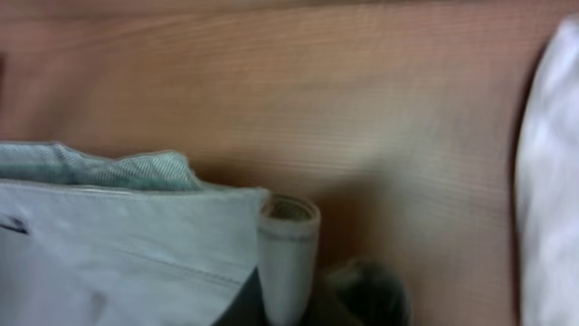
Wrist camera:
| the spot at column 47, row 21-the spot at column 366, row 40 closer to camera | The spot at column 366, row 40 |
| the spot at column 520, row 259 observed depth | 20.1 centimetres |
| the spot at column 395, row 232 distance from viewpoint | 22.7 centimetres |
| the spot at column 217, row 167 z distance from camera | 28.0 centimetres |
